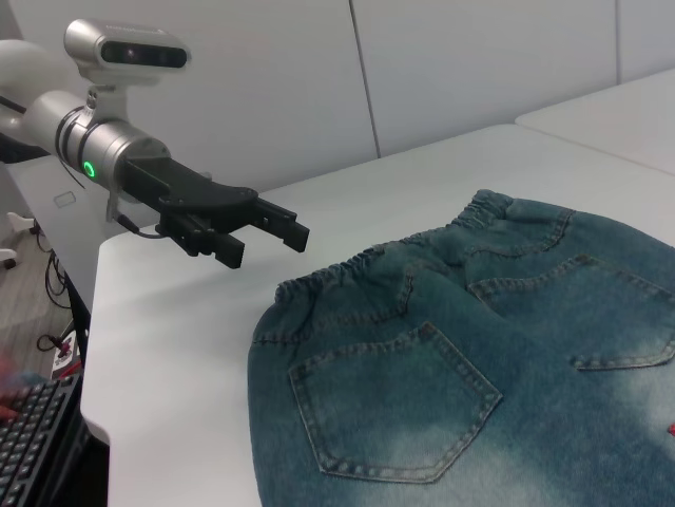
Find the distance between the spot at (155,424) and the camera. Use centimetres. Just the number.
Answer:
45.8
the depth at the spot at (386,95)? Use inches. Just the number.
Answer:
34.8
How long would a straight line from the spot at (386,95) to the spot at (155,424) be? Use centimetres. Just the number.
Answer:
57.8
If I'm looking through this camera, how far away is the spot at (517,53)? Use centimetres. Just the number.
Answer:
90.3
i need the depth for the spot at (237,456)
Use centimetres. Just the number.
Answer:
40.8
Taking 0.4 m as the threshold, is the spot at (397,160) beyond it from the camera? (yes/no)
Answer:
yes
